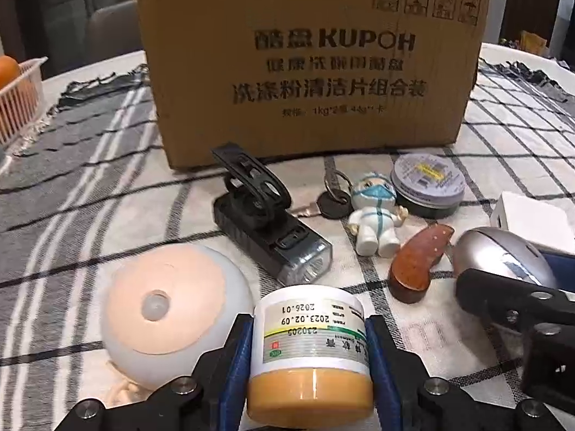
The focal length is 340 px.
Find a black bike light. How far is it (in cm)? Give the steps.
Position in the image: (270, 224)
Edges: (223, 177), (319, 278)
Apparent span = sqrt((319 - 223)^2 + (278 - 177)^2) = 139 px
Real span: about 7.1 cm
Distance from the camera = focal length * real span / apparent span = 340 * 7.1 / 139 = 17.4 cm
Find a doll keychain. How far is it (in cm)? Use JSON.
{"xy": [376, 219], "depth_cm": 17.5}
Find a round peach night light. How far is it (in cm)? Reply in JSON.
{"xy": [175, 311], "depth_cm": 11.7}
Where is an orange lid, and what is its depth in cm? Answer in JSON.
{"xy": [310, 397], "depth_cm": 8.3}
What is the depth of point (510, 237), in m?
0.139
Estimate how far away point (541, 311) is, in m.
0.084
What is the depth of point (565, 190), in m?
0.233
